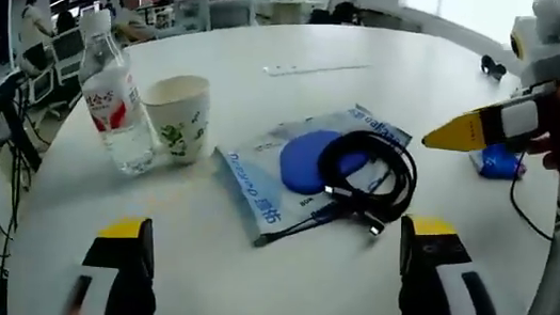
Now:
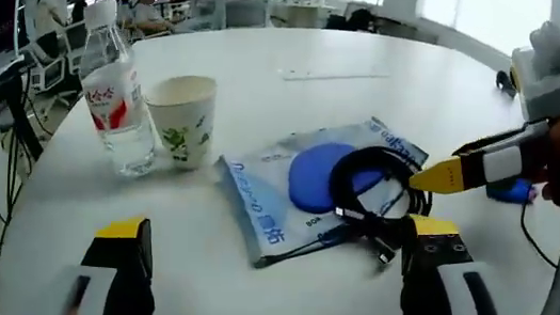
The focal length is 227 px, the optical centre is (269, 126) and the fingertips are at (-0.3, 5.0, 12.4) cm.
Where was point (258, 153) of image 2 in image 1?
[251, 143]
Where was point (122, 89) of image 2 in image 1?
[120, 91]
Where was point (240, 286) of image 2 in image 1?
[243, 265]
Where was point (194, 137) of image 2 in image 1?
[190, 132]
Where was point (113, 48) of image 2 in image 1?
[110, 53]
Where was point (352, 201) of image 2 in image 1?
[341, 181]
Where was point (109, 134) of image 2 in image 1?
[110, 134]
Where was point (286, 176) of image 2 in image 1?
[278, 162]
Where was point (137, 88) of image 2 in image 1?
[133, 90]
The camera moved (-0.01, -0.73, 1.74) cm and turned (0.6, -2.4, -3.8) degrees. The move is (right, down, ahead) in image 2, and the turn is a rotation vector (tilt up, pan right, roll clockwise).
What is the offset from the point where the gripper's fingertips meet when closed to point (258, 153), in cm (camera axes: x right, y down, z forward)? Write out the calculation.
In image 1: (251, 143)
Lens distortion: small
With the camera's turn undone = (251, 143) rotated by (-0.6, 2.4, 3.8) degrees = (259, 144)
Disparity in y = 144 - 153 = -9 px, too small to triangulate
Estimated depth ≈ 23.8 cm
Right of the camera = (x - centre x) · depth / focal length = (258 - 269) · 23.8 / 227 = -1.2 cm
Down from the camera = (y - centre y) · depth / focal length = (153 - 126) · 23.8 / 227 = 2.8 cm
From the fingertips = (right, down, depth) - fingertips = (-1.2, 2.8, 23.8) - (-0.3, 5.0, 12.4) = (-0.9, -2.2, 11.4) cm
Is that point where the fingertips would close? no
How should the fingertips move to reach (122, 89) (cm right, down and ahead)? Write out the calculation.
In image 1: (120, 91)
Lens distortion: noticeable, but triangulation still works here
With the camera's turn undone = (120, 91) rotated by (-0.6, 2.4, 3.8) degrees = (136, 85)
Disparity in x = 136 - 122 = 14 px
Pixels from centre = 136 - 269 = -133 px
Depth = (focal length · move right - pixels from centre · move ahead) / disparity = (227 · (-0.01) - (-133) · 1.74) / 14 = (-2.27 - (-231.42)) / 14 = 229.15 / 14 = 16.4 cm
Right of the camera ≈ -12.8 cm
Down from the camera ≈ -3.2 cm
From the fingertips = (right, down, depth) - fingertips = (-12.8, -3.2, 16.4) - (-0.3, 5.0, 12.4) = (-12.5, -8.2, 4.0) cm
Is that point where the fingertips would close? no
